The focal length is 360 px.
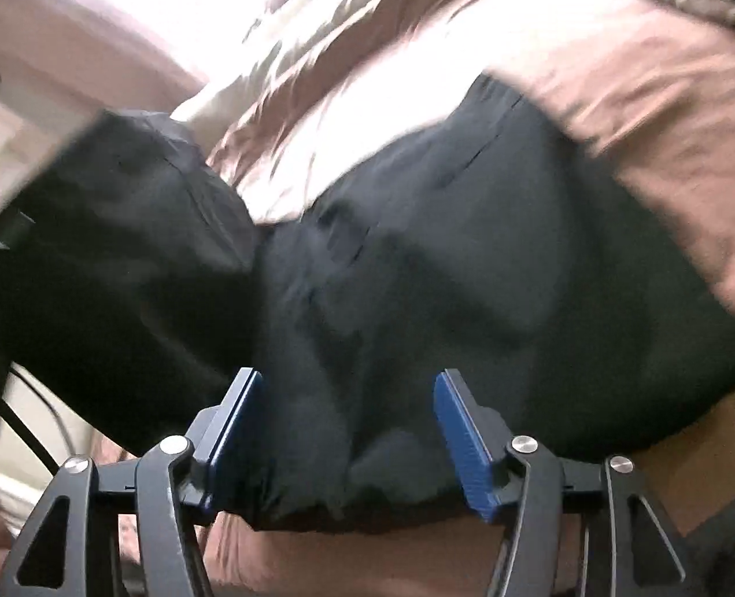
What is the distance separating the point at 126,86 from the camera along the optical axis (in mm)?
1183

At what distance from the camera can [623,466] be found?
2.46 inches

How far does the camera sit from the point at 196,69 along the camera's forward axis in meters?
1.25

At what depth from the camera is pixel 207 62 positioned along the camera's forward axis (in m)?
1.34

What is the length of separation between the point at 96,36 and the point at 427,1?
1478 mm

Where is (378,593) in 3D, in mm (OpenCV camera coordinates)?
(11, 202, 186)

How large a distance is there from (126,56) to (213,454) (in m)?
1.80

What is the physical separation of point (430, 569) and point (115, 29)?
189.3 centimetres

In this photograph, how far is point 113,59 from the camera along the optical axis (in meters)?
1.05

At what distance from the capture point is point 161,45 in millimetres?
1096

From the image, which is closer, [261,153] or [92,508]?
[92,508]

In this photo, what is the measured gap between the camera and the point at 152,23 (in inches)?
42.23

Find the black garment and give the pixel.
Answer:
[498, 264]

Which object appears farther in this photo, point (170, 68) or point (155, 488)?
point (170, 68)

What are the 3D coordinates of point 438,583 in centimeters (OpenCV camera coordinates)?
(4.6, 17.6, 16.9)

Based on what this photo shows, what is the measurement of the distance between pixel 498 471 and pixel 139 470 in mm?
79

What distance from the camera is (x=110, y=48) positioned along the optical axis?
100.4 centimetres

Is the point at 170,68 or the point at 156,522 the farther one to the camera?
the point at 170,68
